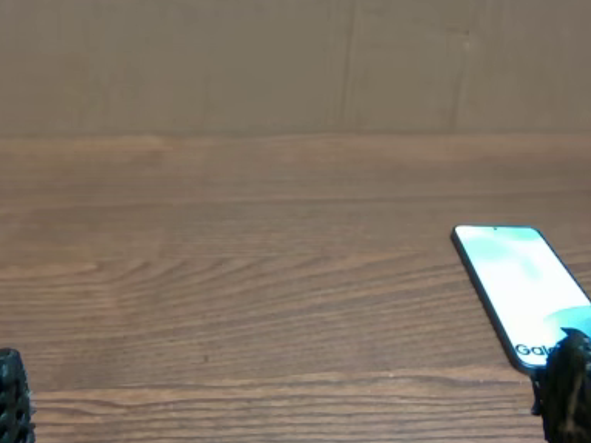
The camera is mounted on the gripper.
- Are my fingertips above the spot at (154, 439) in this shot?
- Yes.
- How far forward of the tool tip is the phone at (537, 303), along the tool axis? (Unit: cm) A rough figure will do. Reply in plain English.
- About 22 cm along the axis.
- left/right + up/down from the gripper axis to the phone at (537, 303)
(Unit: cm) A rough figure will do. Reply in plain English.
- Go 19 cm right and 15 cm down.
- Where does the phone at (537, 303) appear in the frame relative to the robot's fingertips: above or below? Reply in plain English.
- The phone at (537, 303) appears above the robot's fingertips in the frame.
